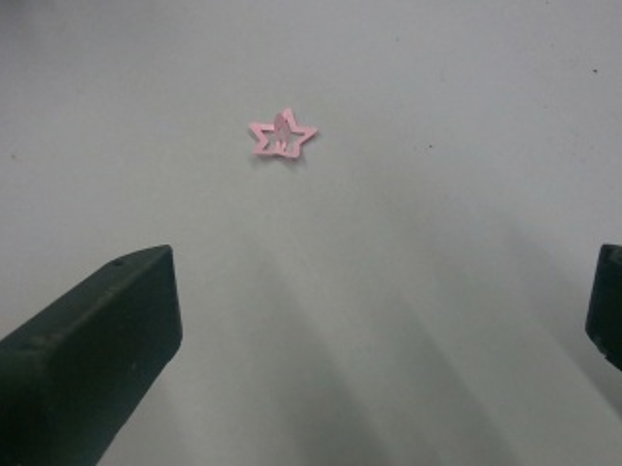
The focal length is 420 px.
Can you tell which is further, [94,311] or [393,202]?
[393,202]

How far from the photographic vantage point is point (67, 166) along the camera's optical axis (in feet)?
0.61

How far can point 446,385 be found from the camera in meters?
0.13

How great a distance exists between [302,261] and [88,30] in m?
0.18

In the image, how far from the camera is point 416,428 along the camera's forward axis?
12.6cm

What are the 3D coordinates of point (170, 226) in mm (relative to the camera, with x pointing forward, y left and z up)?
(167, 54, 3)

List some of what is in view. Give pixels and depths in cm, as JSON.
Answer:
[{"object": "small pink star-shaped cut-out", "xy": [280, 133], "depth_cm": 18.4}]

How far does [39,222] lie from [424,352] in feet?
0.51

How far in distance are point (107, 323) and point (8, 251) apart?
0.420 feet

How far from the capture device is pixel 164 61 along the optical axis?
0.21 meters

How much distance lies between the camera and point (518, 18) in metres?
0.21

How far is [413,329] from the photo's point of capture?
0.461 feet

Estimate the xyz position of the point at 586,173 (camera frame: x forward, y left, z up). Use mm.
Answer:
(162, -112, 24)

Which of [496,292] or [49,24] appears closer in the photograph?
[496,292]

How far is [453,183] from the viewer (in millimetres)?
166

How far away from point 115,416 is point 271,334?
7.3cm

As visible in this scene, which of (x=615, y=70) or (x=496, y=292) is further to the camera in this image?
(x=615, y=70)

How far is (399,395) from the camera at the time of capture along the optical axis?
0.13 m
